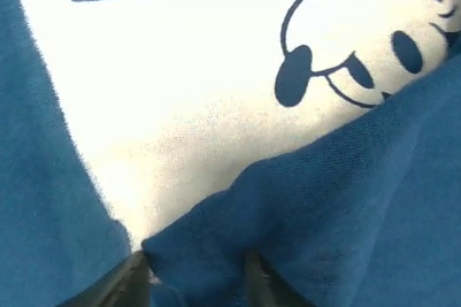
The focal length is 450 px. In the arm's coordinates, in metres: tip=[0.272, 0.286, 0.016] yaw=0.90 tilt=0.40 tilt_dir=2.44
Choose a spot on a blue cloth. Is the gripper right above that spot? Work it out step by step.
Blue cloth: at (417, 222)
Spot straight below the gripper: (195, 262)
Error right in the picture ~ 0.070 m
Error up in the picture ~ 0.015 m
Picture right, in the arm's axes = (cos(yaw), sin(yaw)) = (cos(0.90), sin(0.90)) = (0.622, 0.783)
Picture up, in the arm's axes = (-sin(yaw), cos(yaw)) = (-0.783, 0.622)
Move = error right * picture right + error up * picture up = 0.070 * (0.622, 0.783) + 0.015 * (-0.783, 0.622) = (0.032, 0.064) m
New position = tip + move = (0.272, 0.286) + (0.032, 0.064) = (0.304, 0.350) m
Distance to move = sqrt(0.032**2 + 0.064**2) = 0.072 m
Lined up (within 0.02 m)? 0.072 >= 0.02, so no
